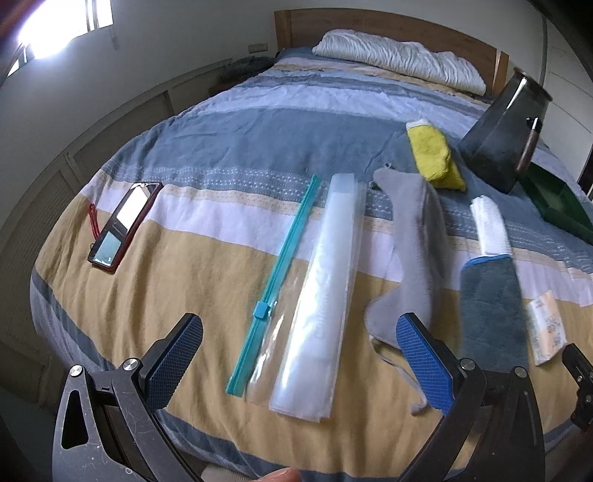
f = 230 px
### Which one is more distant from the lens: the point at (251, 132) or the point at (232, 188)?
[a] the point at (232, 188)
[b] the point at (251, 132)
[b] the point at (251, 132)

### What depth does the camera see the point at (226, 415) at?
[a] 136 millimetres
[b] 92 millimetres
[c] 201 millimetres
[a] 136 millimetres

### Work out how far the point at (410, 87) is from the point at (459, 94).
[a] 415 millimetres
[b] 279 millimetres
[a] 415 millimetres

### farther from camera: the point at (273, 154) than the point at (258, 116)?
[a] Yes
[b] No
[b] No

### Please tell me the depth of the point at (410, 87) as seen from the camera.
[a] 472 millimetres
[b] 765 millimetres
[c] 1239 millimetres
[b] 765 millimetres

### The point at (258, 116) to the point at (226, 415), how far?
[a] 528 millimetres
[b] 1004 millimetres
[a] 528 millimetres

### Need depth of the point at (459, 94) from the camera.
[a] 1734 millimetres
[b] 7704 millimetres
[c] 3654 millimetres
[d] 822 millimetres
[d] 822 millimetres

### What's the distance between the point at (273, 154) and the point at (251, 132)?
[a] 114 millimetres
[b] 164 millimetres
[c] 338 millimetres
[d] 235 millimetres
[a] 114 millimetres

